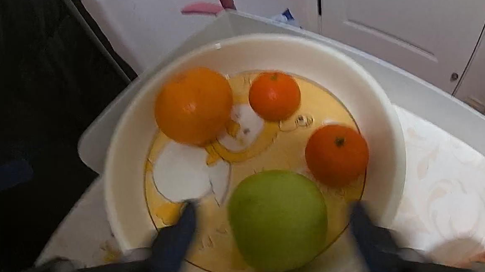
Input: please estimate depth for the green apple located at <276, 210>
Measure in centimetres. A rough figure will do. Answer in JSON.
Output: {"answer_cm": 11}
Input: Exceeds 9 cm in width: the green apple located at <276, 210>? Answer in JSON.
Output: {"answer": false}
